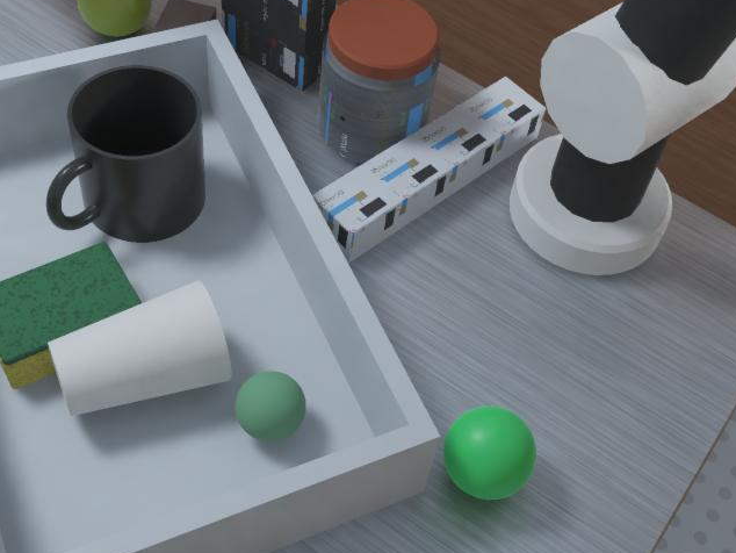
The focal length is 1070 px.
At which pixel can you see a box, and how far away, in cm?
(428, 166), 79.9 cm

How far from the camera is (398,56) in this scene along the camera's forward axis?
0.76 metres

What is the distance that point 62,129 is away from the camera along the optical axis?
32.17 inches

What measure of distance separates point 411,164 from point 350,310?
0.17 metres

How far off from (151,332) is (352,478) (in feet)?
0.50

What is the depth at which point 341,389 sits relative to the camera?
71.7 cm

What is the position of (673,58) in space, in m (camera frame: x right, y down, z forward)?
(0.185, -0.132, 0.644)

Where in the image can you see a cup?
(143, 352)

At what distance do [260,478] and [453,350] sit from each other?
0.16 metres

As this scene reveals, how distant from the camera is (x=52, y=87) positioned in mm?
782

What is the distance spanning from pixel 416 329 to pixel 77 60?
311 mm

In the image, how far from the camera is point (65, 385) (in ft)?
2.11

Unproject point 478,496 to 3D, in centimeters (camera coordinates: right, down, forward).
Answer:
(6.8, 13.5, 65.8)

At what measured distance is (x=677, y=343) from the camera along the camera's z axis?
0.77 m

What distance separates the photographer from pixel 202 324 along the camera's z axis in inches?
26.04

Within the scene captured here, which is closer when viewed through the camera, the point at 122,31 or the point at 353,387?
the point at 353,387

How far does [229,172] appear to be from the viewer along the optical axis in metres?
0.82

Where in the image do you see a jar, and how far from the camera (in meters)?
(376, 74), 0.763 meters

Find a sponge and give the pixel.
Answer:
(50,308)
